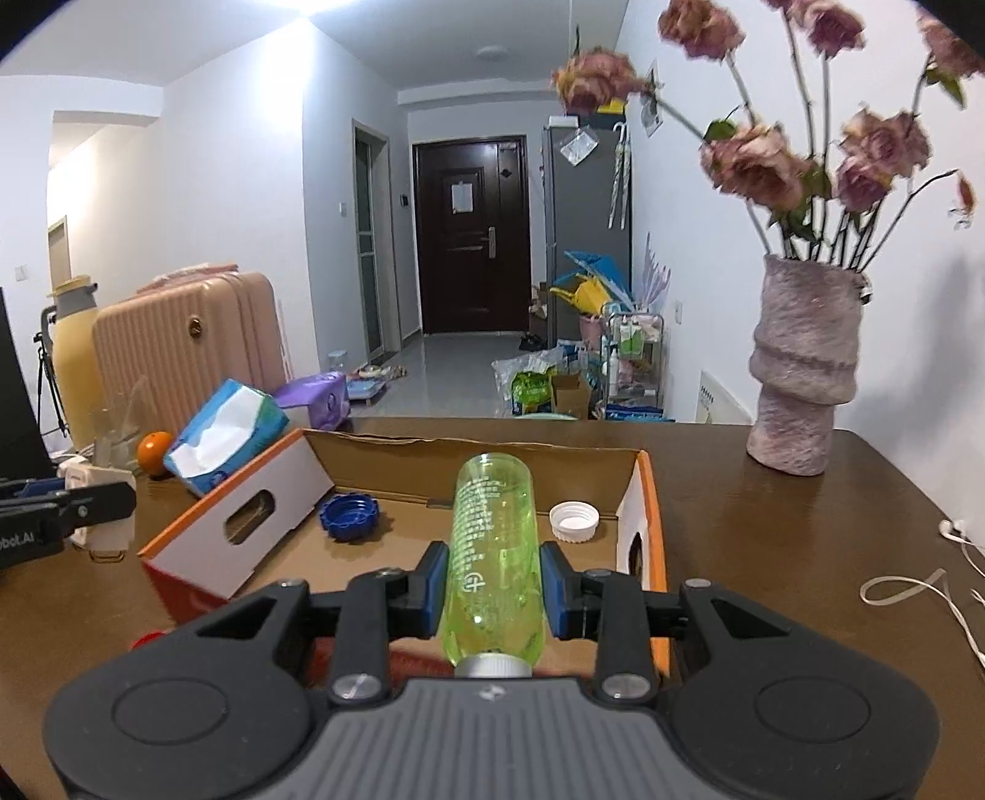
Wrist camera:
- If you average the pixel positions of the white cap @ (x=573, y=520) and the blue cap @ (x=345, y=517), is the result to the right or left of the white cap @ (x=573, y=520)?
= left
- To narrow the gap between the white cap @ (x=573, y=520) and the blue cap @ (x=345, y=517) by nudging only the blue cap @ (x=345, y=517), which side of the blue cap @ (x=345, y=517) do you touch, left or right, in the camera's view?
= left
